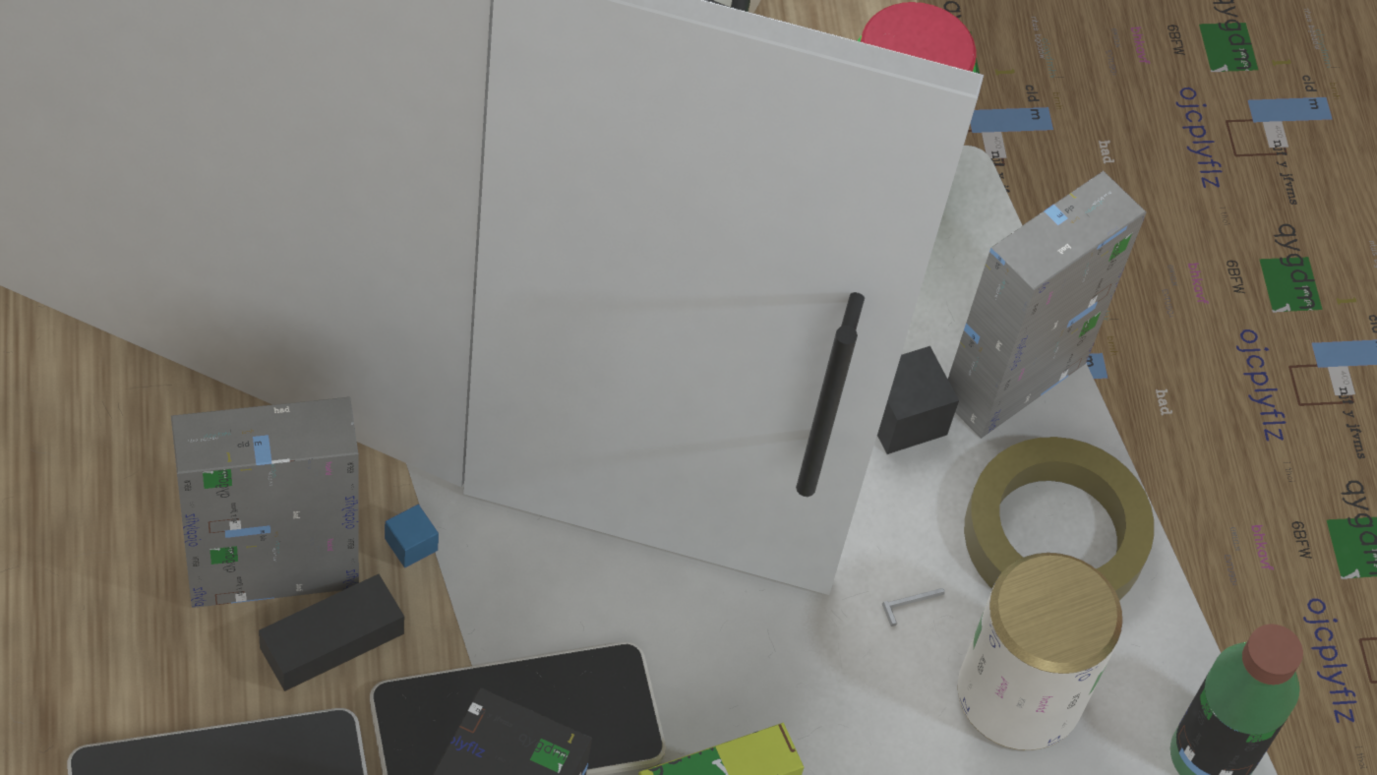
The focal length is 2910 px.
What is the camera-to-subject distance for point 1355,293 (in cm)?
301.8

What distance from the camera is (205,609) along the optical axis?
5.471 ft

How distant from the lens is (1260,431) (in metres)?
2.919

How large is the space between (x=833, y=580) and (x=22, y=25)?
554mm

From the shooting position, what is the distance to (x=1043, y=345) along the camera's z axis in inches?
67.80

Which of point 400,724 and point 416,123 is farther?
point 400,724

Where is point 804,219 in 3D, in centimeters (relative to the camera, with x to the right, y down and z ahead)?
(5.6, -8.1, 140.5)

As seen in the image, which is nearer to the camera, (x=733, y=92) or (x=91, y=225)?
(x=733, y=92)

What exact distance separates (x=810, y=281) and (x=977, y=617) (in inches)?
13.50

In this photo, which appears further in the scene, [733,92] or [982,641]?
[982,641]

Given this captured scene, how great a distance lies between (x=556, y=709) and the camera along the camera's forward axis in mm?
1646

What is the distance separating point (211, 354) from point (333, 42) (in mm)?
359

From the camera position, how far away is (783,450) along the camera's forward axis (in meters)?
1.586

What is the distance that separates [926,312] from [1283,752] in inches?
42.34

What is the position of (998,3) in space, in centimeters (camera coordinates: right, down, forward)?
(33.8, -41.9, 317.4)

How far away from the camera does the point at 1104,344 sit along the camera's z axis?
2.955 metres

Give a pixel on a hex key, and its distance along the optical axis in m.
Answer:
[908, 601], 1.709 m

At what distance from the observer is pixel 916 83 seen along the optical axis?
1297 millimetres
